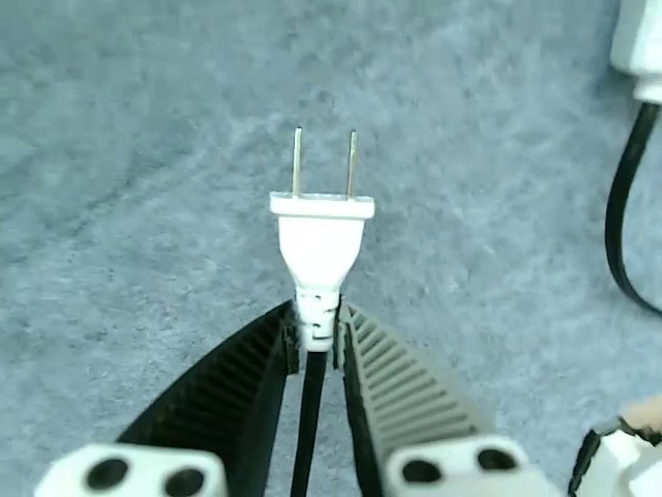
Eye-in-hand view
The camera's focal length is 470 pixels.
depth from camera for pixel (x=320, y=315)
[cm] Leave out the unit.
12.4
depth from camera for pixel (x=239, y=155)
[cm] Leave out the unit.
13.6
depth from camera for pixel (x=101, y=126)
[cm] Leave out the unit.
12.7
depth from camera for pixel (x=509, y=132)
[cm] Leave out the unit.
14.3
depth from camera for pixel (x=267, y=280)
[cm] Leave out the unit.
15.8
